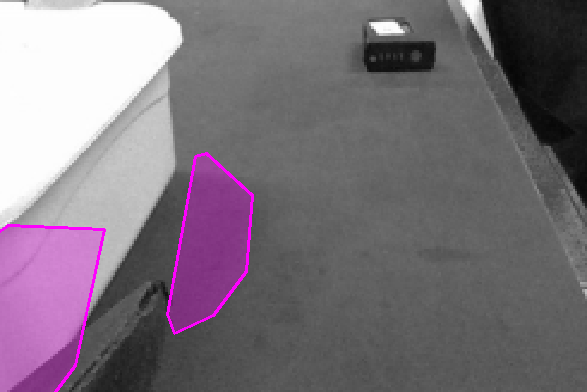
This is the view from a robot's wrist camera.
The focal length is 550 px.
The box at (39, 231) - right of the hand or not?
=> No.
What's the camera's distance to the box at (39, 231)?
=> 284 mm.
